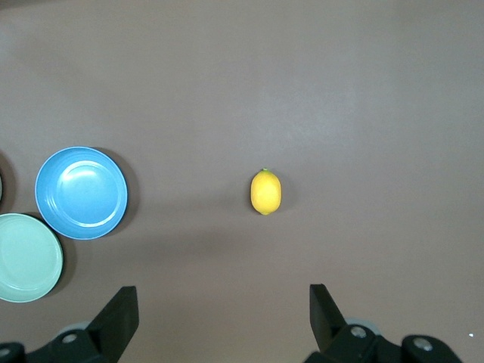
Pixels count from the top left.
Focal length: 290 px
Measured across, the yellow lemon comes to 61 millimetres.
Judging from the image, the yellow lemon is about 93 millimetres long.
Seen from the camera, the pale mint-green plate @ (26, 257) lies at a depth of 652 millimetres.
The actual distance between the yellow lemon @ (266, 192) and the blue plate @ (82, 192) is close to 400 millimetres.
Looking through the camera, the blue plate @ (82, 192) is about 633 millimetres away.
